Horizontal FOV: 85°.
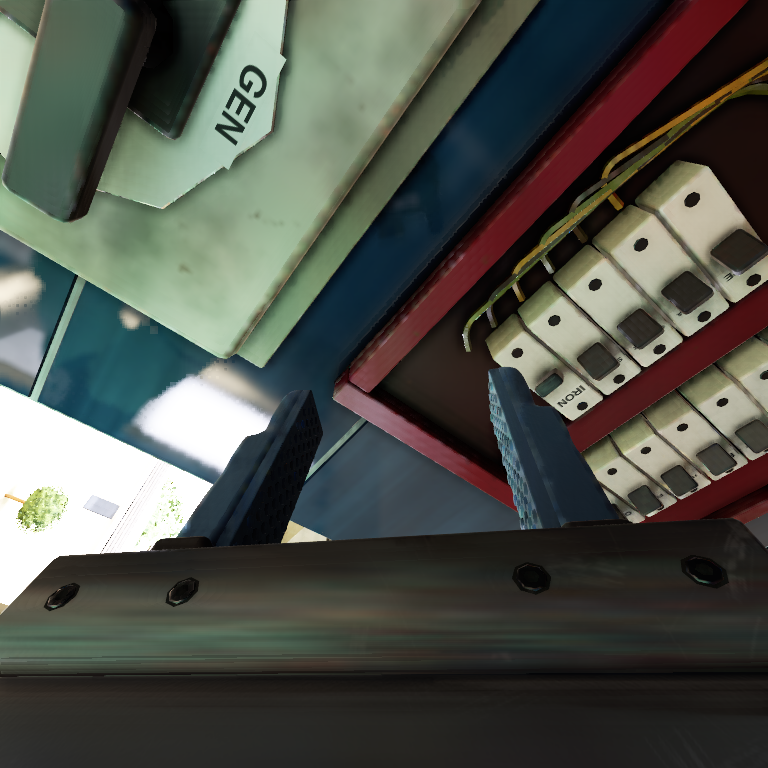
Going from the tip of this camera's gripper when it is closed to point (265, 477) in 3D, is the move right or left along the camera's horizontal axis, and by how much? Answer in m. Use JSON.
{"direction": "left", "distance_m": 0.037}

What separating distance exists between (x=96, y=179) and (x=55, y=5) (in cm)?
5.2

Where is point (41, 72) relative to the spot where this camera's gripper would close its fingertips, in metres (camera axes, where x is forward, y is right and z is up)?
(-0.016, -0.119, 0.109)

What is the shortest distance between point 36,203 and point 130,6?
3.12 inches

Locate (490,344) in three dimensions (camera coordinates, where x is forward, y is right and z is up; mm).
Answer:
(258, 67, 25)

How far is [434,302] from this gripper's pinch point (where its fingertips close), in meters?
0.100

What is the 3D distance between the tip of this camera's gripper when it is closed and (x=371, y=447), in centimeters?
18.0

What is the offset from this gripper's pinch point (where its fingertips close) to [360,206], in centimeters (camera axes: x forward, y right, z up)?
(6.8, -1.9, 10.1)

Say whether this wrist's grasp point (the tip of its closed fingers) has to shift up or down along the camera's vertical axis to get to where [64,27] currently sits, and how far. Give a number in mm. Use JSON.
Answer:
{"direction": "up", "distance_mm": 119}

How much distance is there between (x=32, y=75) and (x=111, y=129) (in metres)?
0.024

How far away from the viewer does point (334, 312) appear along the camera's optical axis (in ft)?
0.857

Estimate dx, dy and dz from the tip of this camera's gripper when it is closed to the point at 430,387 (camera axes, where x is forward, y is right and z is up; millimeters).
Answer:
(136, 26, 5)

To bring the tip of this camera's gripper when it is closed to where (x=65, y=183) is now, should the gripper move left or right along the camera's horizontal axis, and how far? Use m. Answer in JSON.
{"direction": "left", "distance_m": 0.126}

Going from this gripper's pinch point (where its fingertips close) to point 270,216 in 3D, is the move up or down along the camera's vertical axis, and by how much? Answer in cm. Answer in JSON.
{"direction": "up", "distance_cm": 8.8}

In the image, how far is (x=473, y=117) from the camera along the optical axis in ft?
0.663

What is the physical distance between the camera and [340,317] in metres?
0.263

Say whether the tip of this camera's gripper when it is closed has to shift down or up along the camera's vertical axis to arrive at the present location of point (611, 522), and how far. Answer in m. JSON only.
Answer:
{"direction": "down", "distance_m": 0.018}

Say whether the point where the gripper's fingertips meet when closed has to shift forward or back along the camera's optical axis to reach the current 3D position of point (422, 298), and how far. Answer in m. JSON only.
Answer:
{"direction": "forward", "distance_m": 0.082}

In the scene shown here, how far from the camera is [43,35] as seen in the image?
13.1 cm

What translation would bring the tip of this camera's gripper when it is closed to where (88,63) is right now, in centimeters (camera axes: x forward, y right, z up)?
(-1.8, -10.2, 11.1)
